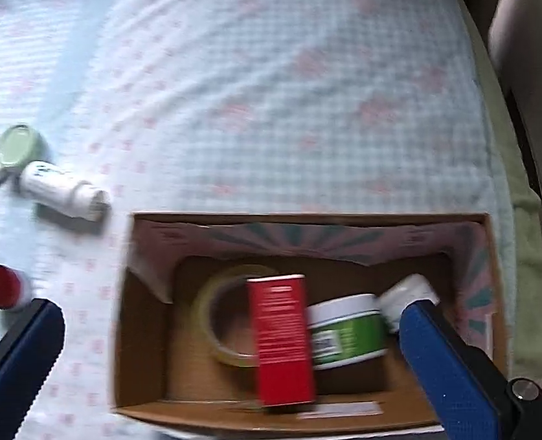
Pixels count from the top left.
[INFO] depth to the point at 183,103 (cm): 46.7
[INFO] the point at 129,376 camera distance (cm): 30.0
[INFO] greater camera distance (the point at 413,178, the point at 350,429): point at 413,178
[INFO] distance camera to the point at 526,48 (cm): 60.5
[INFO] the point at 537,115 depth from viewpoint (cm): 59.2
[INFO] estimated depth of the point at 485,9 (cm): 65.9
